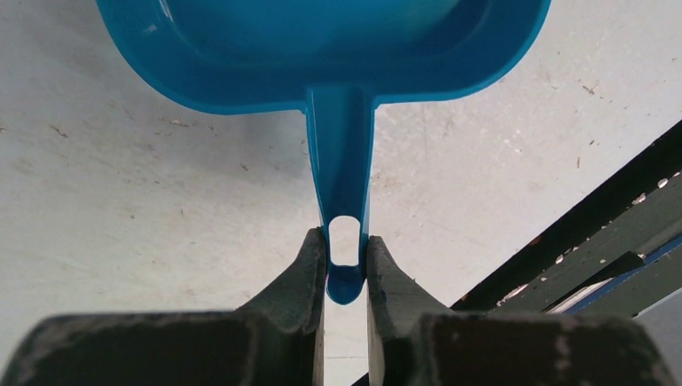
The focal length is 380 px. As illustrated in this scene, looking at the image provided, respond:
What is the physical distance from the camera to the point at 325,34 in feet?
0.40

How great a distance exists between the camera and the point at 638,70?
0.497ft

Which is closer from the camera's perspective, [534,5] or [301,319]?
[301,319]

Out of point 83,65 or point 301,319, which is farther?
point 83,65

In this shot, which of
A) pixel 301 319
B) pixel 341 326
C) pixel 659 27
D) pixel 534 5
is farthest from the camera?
pixel 341 326

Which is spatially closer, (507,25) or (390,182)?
(507,25)

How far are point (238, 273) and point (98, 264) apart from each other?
2.41 inches

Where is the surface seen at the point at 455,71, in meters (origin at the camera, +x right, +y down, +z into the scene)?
(0.036, -0.038, 0.117)

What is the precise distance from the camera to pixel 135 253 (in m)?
0.17

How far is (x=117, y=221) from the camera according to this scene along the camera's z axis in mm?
162

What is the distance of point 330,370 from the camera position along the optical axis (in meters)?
0.27

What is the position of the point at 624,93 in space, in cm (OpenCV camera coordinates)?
(12.2, -4.3, 15.8)

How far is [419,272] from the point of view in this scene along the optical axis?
215 mm

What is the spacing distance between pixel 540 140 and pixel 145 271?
7.58 inches

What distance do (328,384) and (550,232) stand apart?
0.19 metres

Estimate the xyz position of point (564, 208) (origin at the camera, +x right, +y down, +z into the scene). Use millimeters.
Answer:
(120, 9, 199)

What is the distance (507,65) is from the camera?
0.354 feet

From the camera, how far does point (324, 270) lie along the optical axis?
10.9 cm

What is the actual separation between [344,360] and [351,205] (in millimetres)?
176

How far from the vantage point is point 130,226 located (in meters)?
0.17

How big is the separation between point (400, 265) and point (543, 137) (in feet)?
0.32

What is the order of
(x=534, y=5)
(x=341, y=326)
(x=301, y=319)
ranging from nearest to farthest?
(x=301, y=319) < (x=534, y=5) < (x=341, y=326)

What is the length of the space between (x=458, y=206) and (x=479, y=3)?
0.314 feet
